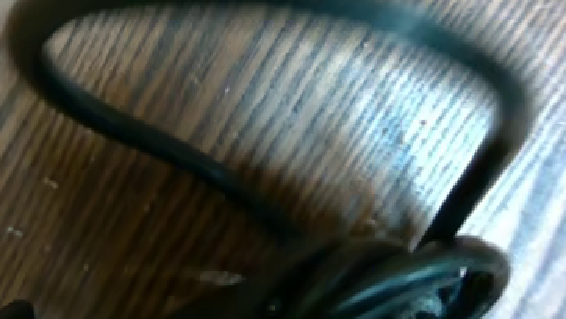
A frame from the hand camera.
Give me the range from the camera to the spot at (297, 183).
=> 111 mm.
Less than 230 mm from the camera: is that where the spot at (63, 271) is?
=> Yes.
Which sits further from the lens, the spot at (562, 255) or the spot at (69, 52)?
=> The spot at (562, 255).
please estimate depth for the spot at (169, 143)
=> 100 mm.
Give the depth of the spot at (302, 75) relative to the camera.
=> 104 mm.
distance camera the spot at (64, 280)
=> 104 mm.
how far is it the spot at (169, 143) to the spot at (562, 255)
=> 101 mm.
